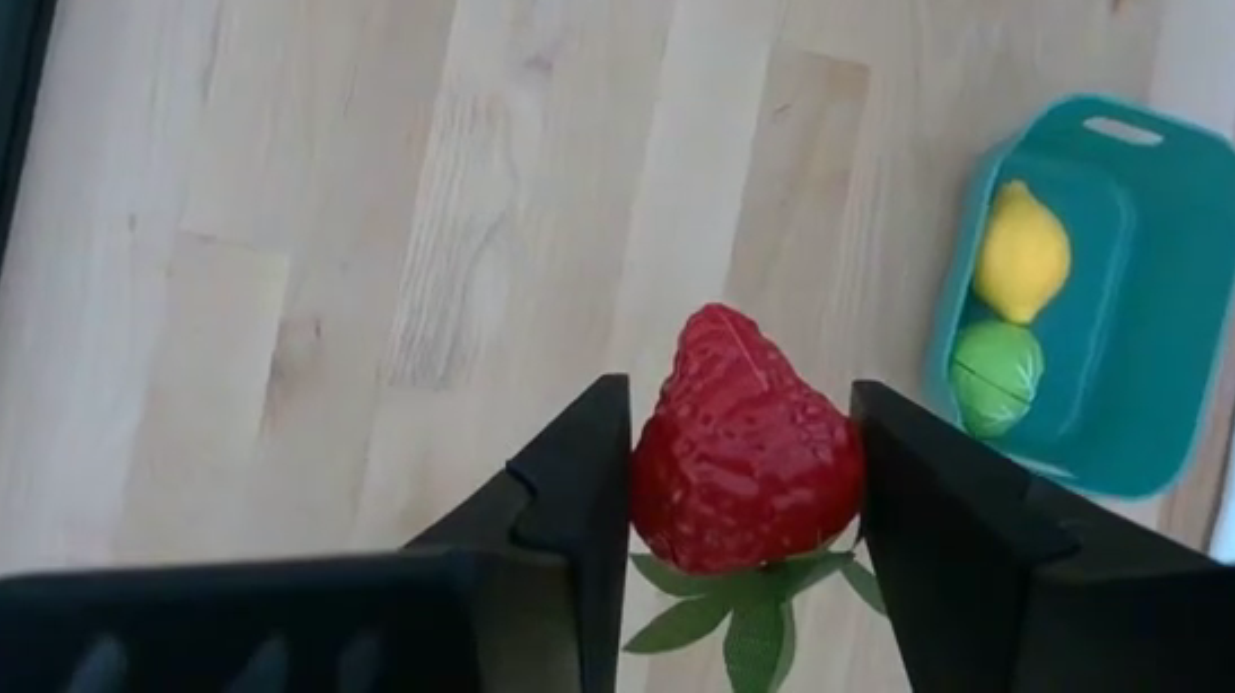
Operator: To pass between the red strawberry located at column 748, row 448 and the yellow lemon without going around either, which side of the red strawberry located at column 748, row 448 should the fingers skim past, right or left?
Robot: Right.
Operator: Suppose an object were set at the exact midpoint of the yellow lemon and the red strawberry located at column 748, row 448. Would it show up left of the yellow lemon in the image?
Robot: Yes.
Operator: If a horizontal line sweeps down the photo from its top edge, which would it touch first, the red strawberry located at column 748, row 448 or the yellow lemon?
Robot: The yellow lemon.
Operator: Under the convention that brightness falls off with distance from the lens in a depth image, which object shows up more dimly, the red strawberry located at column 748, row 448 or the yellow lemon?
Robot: The yellow lemon.
